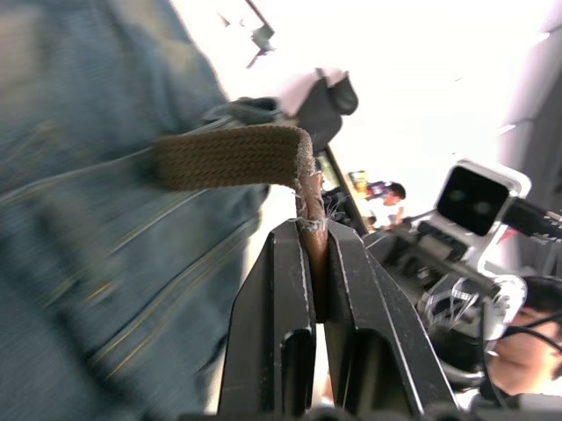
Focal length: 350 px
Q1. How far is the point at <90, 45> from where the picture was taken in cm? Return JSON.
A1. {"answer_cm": 21.3}

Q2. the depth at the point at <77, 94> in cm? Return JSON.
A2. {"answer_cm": 18.5}

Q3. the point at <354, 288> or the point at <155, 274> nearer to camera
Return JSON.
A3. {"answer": "point at <354, 288>"}

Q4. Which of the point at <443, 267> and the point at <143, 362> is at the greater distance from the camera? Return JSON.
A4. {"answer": "point at <443, 267>"}

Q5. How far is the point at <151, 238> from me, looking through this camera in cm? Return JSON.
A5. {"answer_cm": 18.9}

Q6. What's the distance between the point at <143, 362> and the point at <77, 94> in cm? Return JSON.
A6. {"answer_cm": 14.2}

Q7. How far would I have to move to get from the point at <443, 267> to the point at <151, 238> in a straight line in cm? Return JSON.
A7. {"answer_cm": 17.2}

